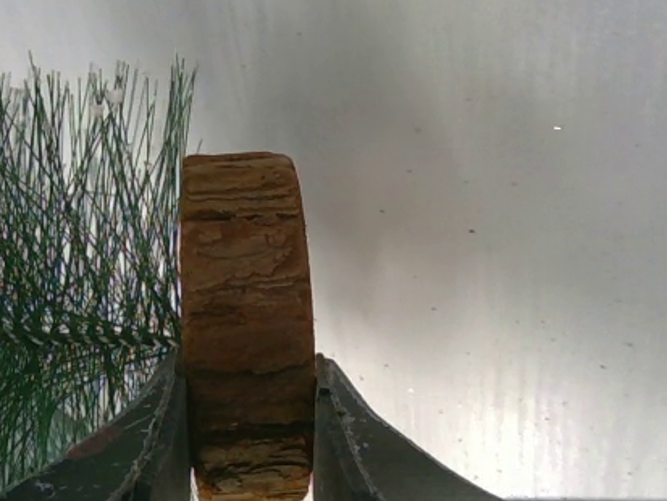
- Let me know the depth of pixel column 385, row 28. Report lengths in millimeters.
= 152
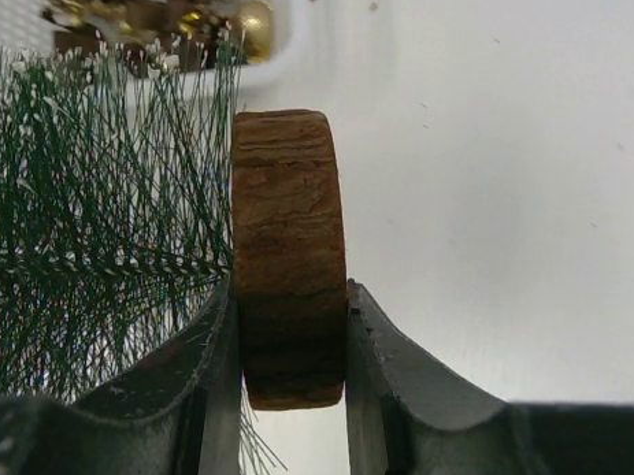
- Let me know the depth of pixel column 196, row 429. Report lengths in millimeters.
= 63
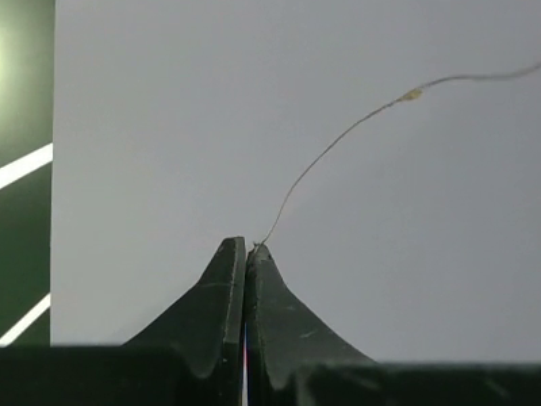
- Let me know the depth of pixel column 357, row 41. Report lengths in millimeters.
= 499
